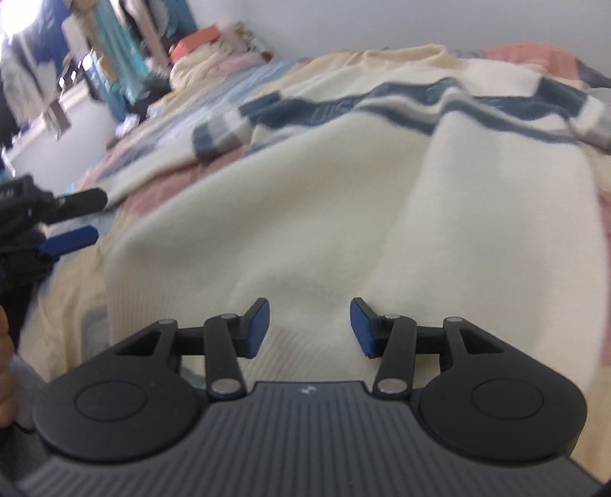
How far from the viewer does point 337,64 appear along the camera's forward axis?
0.64 metres

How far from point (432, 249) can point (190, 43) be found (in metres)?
2.15

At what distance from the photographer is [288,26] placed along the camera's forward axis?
1.51 meters

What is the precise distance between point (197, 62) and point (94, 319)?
194.1 centimetres

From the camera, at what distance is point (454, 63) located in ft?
1.49

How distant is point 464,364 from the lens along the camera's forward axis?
6.0cm

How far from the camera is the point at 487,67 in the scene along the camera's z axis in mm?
426

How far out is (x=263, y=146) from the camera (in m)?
0.40

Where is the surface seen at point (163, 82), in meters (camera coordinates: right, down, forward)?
(-1.076, -1.124, 1.617)

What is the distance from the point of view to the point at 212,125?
0.50m

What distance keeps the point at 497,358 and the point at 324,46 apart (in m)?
1.93

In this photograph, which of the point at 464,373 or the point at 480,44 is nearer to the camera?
the point at 464,373

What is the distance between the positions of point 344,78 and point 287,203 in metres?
0.43

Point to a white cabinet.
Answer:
(68, 126)

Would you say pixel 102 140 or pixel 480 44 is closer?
pixel 480 44

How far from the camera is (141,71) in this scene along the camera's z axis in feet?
4.26

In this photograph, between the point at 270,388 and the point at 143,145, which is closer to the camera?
the point at 270,388

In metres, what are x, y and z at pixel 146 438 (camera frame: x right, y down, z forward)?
(-0.030, 0.037, 0.036)
